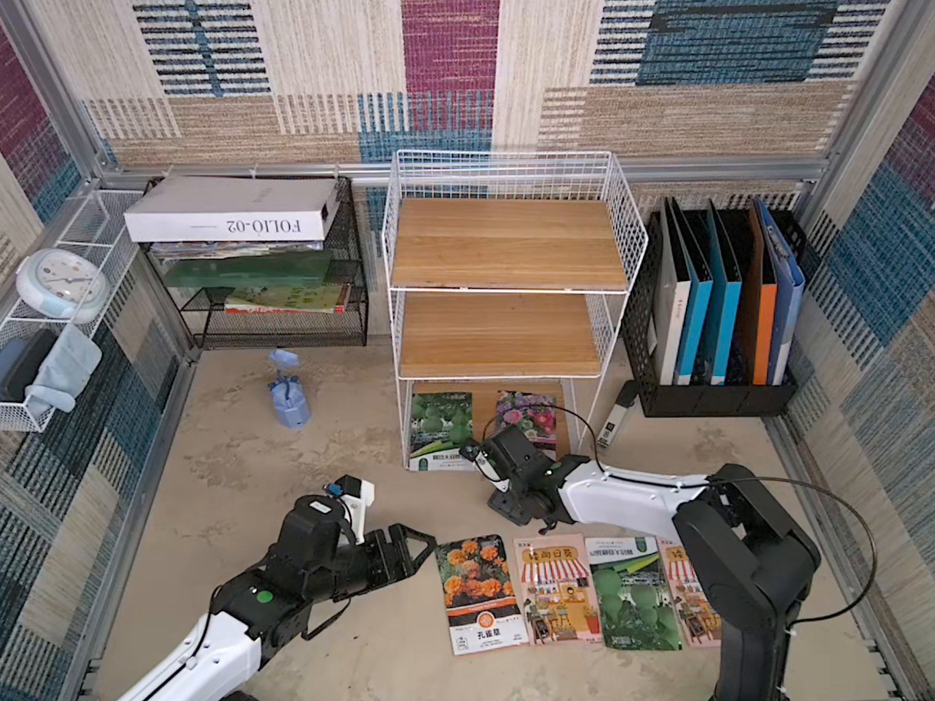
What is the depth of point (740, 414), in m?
1.09
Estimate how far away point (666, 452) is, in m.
1.05
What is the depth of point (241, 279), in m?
0.96
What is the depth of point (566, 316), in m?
0.92
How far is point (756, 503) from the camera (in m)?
0.53
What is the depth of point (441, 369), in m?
0.84
